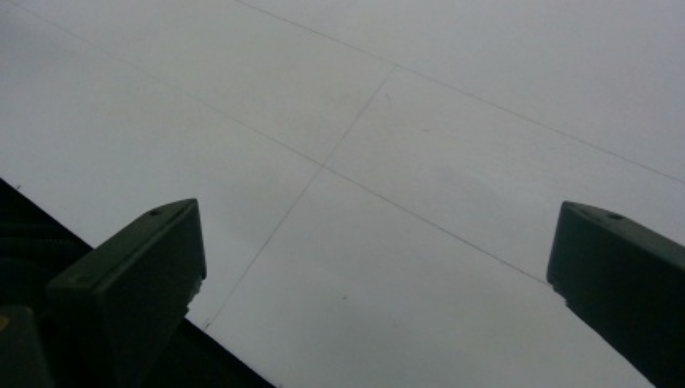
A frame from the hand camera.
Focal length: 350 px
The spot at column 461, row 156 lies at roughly 8.3 inches from the camera.
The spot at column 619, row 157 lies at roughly 8.0 inches from the camera.
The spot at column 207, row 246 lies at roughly 7.6 inches from the camera.
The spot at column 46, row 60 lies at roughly 10.2 inches from the camera.
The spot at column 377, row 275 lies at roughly 7.2 inches from the camera.
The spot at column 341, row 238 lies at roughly 7.6 inches from the camera.
